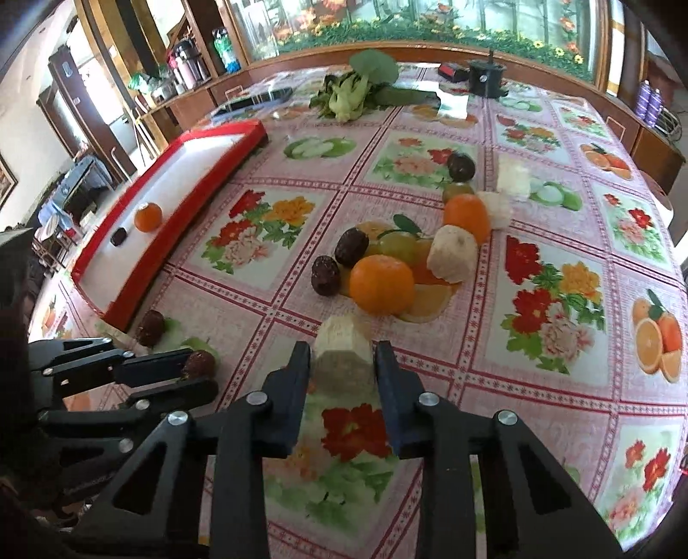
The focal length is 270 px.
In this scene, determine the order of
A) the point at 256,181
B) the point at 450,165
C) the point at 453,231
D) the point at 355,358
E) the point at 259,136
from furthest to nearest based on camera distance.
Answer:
the point at 259,136 → the point at 256,181 → the point at 450,165 → the point at 453,231 → the point at 355,358

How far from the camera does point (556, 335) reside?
0.122 meters

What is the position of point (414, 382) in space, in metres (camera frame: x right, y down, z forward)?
(0.027, 0.036, 0.089)

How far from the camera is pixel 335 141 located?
0.878ft

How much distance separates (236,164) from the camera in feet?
0.882

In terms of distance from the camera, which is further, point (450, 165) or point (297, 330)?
point (450, 165)

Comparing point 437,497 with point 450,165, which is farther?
point 450,165

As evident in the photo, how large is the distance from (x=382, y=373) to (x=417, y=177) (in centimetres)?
17.9

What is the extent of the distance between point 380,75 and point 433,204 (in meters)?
0.282

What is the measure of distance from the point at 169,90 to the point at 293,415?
1992 millimetres

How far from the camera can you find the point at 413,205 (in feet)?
0.643

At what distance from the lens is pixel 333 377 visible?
112mm

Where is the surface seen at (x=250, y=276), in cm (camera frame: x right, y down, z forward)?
(-6.7, -0.5, 18.8)

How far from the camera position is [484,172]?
205mm

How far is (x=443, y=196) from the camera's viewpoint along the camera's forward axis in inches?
7.20

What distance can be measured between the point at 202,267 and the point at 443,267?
0.616ft

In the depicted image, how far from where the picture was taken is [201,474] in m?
0.056

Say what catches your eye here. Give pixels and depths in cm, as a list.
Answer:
- oranges (382,283): 13.6 cm
- pale banana chunk (342,351): 10.9 cm
